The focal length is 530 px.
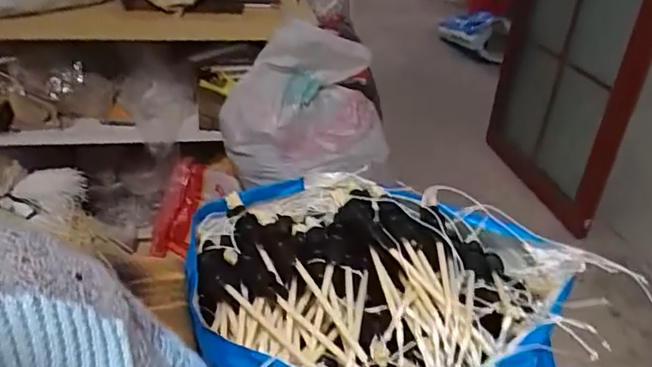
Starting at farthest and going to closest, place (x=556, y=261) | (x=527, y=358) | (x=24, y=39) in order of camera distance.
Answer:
(x=24, y=39) → (x=556, y=261) → (x=527, y=358)

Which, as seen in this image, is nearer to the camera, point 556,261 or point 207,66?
point 556,261

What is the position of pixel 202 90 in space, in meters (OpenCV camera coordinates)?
(-0.333, -0.250, 1.432)

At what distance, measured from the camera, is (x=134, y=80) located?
1.399m

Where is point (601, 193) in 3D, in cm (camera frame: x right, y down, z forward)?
(100.4, 3.6, 194.1)

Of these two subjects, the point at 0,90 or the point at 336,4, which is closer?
the point at 0,90

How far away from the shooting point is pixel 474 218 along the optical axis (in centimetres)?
59.5

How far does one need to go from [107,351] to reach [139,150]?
1.339 meters

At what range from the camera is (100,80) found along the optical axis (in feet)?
4.466

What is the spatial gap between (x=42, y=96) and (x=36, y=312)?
1.288 meters

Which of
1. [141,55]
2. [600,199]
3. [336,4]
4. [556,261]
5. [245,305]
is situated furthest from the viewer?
[600,199]

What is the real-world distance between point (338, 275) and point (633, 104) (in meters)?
1.603

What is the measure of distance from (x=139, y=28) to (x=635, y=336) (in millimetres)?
1535

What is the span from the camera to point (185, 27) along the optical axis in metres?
1.263

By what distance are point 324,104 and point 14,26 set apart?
71.7 centimetres

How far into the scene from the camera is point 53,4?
3.931 ft

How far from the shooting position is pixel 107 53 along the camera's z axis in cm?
138.6

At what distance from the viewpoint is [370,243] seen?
0.502 m

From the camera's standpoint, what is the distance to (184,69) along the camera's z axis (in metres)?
1.416

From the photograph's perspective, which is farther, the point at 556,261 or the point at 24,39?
the point at 24,39

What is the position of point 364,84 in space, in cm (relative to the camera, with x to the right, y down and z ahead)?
(11.0, -28.5, 153.4)

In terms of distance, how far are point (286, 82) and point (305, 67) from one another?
7.7 centimetres

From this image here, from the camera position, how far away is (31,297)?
0.162m
